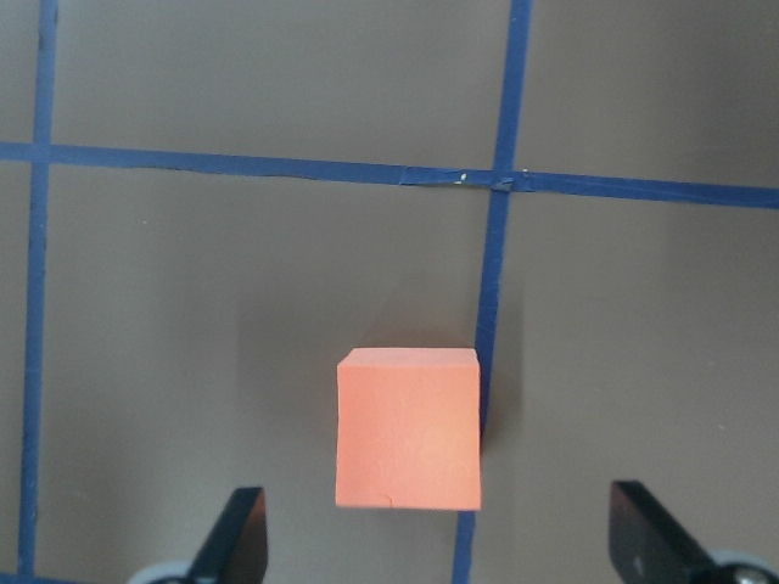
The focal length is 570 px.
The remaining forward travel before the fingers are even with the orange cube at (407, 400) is 2.7 in.
